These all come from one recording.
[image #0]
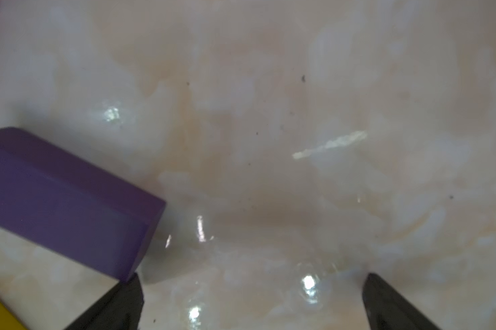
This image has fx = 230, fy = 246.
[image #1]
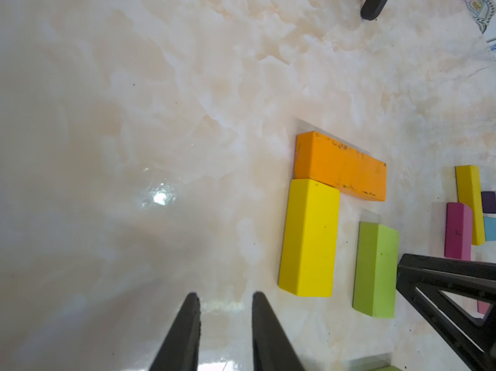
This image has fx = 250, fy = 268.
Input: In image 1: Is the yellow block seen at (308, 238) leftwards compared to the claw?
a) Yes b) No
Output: b) No
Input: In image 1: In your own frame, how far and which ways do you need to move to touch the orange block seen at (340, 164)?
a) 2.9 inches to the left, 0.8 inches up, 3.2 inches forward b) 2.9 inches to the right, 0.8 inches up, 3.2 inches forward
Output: b) 2.9 inches to the right, 0.8 inches up, 3.2 inches forward
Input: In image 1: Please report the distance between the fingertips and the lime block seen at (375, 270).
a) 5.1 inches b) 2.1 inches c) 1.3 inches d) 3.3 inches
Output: a) 5.1 inches
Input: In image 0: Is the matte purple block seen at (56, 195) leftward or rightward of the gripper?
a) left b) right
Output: a) left
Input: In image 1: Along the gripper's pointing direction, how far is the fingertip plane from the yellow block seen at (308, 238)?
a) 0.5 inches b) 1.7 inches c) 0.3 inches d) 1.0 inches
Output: b) 1.7 inches
